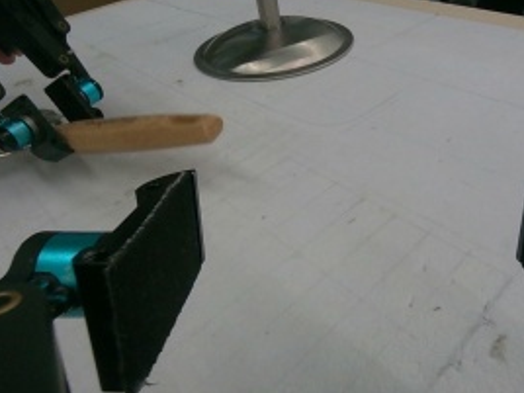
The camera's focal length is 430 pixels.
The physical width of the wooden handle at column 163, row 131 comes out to 1.8 cm.
